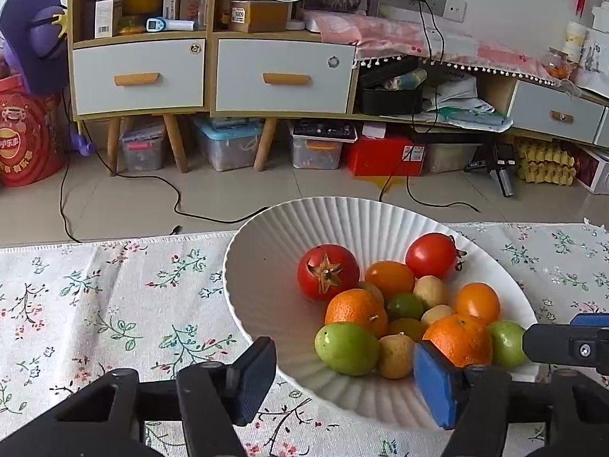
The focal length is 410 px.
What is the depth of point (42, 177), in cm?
95.4
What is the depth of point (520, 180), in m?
1.365
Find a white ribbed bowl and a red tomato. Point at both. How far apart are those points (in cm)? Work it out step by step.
White ribbed bowl: at (267, 303), depth ≈ 23.0 cm
Red tomato: at (328, 271), depth ≈ 23.7 cm
Difference across the image ≈ 3.9 cm
Depth difference = 23.7 − 23.0 = 0.7 cm
Straight-line distance = √(difference across the image² + depth difference²) = √(3.9² + 0.7²) = 4.0 cm
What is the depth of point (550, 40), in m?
1.292
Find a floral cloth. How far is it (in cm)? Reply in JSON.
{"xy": [18, 327], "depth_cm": 21.9}
